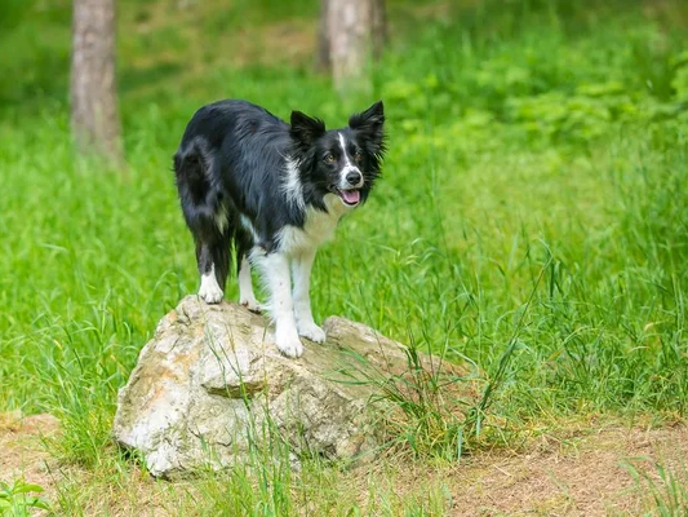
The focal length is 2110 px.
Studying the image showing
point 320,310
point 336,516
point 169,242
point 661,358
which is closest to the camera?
point 336,516

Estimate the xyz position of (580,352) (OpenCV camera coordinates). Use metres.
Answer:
(1.15, 0.46, 10.31)

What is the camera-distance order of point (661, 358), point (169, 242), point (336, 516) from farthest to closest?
point (169, 242), point (661, 358), point (336, 516)

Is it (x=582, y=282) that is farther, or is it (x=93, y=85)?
(x=93, y=85)

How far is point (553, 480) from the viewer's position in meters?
8.87

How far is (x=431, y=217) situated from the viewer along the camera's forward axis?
14802mm

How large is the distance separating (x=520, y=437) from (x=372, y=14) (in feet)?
52.1

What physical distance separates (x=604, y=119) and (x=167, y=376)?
11.0 meters

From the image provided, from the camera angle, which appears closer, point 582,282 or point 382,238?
point 582,282

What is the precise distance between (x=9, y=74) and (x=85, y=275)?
64.3 ft

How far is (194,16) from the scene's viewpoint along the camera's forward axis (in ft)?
129

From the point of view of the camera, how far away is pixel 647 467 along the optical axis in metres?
8.87

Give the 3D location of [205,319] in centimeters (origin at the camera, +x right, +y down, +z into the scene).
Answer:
(-66, 29, 1011)

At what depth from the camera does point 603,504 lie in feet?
27.6

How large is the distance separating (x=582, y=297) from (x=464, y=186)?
20.3 feet

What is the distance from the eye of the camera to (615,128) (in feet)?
63.8

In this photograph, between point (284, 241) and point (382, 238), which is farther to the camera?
point (382, 238)

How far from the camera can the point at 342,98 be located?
2322cm

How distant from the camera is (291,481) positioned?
9.28 meters

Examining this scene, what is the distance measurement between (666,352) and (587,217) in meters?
5.55

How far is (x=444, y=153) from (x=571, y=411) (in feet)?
32.0

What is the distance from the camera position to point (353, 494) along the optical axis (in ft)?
28.9

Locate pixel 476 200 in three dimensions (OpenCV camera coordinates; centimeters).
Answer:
(107, -46, 1701)
